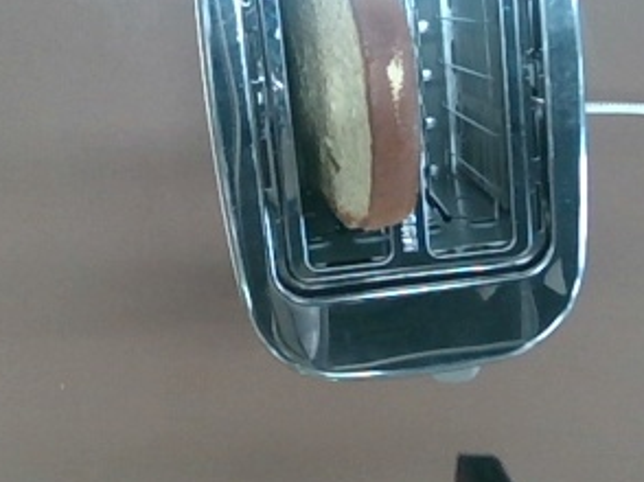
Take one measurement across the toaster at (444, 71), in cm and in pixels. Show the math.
True size ≈ 15.6 cm
Endpoints: (204, 89), (582, 62)
Size in pixels = sqrt((582 - 204)^2 + (89 - 62)^2) = 379 px
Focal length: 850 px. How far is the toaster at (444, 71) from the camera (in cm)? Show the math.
Depth = focal length * true size / size in pixels = 850 * 15.6 / 379 = 35.0 cm
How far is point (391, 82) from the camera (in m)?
0.291
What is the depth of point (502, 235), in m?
0.371
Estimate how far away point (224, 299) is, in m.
0.549
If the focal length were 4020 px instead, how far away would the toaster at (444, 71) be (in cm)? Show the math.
Depth = focal length * true size / size in pixels = 4020 * 15.6 / 379 = 165.5 cm
